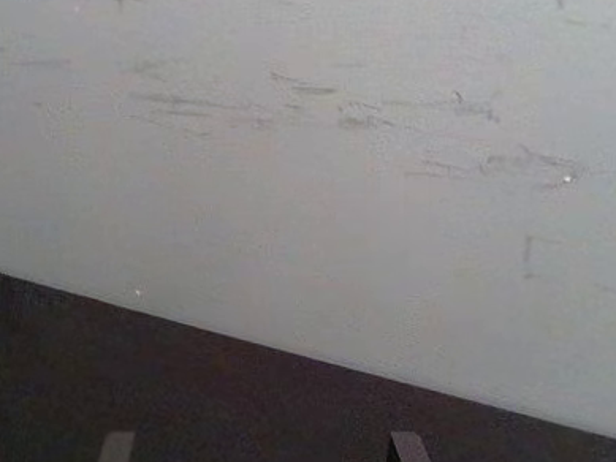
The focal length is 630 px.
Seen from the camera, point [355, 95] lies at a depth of 14.8 inches.
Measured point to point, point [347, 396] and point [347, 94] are 7.3 inches apart.
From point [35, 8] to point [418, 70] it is 10.0 inches.
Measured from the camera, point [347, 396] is 15.6 inches away.
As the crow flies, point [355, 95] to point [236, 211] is 4.3 inches.
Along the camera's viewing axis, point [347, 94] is 14.8 inches out.
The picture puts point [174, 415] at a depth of 14.3 inches.
